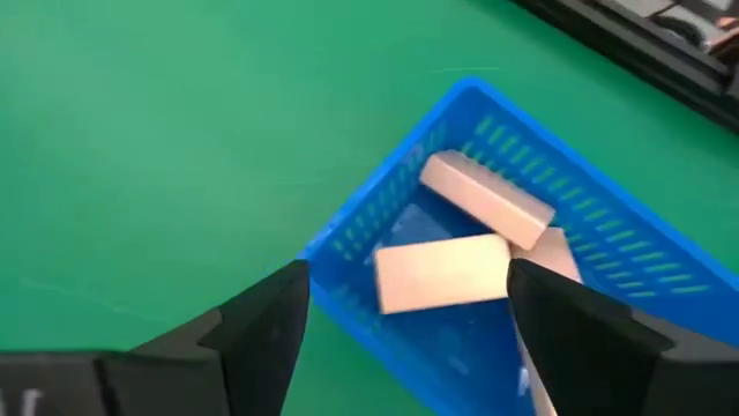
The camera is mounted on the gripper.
How far forward, along the gripper's axis, is the blue tray at column 346, row 260 from the tips of the jaws? (in centimetres) Answer: 5.3
Could you tell me how far to the left or right the blue tray at column 346, row 260 is from the fingers? (in centimetres) Positive means right. Answer: -2.1
